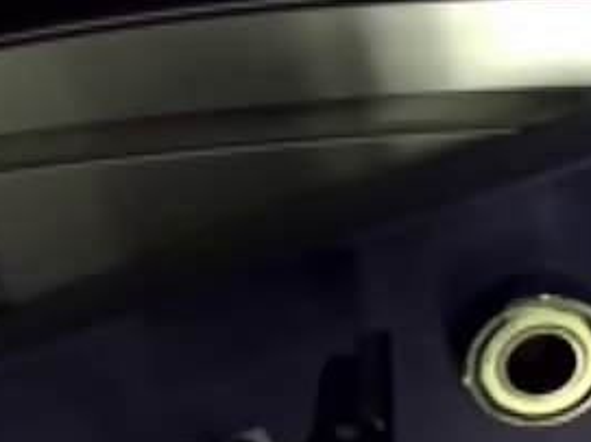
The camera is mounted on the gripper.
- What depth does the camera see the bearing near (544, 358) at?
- Approximately 17.6 centimetres
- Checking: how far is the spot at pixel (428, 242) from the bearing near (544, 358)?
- Approximately 3.6 centimetres
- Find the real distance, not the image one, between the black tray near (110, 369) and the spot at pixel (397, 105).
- Approximately 9.3 centimetres
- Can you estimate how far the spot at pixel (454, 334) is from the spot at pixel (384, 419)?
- Approximately 5.2 centimetres
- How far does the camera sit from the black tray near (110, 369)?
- Approximately 19.9 centimetres
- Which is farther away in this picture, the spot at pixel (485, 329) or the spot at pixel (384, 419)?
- The spot at pixel (485, 329)
